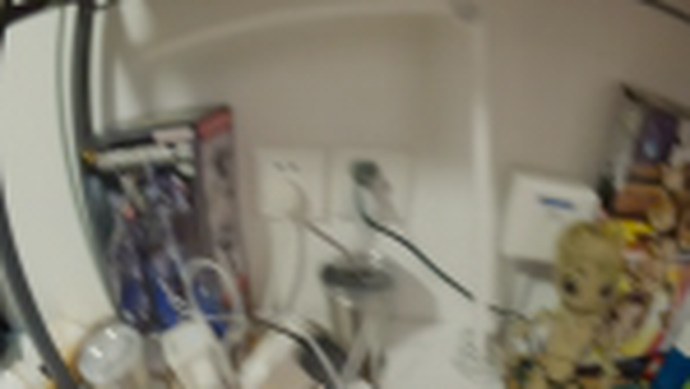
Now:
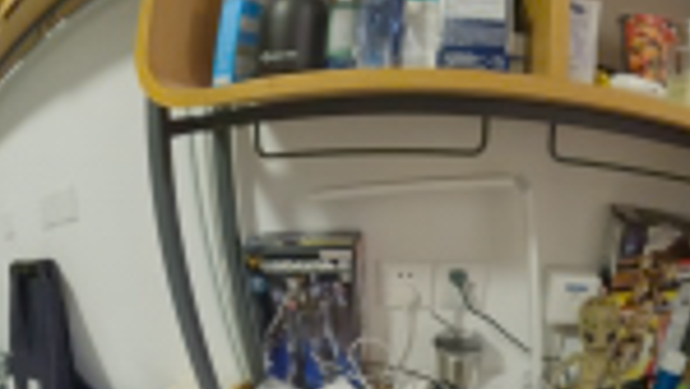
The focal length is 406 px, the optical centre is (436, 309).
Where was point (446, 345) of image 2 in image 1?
[340, 279]
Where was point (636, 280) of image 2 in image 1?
[656, 204]
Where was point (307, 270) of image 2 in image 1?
[142, 161]
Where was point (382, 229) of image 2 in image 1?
[254, 96]
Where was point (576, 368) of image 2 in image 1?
[545, 330]
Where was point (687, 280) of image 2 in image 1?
out of view
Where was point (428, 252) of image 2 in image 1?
[321, 133]
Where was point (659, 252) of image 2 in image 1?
out of view
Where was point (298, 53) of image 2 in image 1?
out of view
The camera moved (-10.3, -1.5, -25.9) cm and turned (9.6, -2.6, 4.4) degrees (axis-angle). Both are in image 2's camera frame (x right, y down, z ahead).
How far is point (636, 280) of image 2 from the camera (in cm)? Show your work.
Match in image 1: (656, 204)
Lens distortion: too large to triangulate
Estimated depth ≈ 62.8 cm
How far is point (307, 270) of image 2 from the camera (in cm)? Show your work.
Match in image 1: (142, 161)
Lens distortion: too large to triangulate
Estimated depth ≈ 61.3 cm
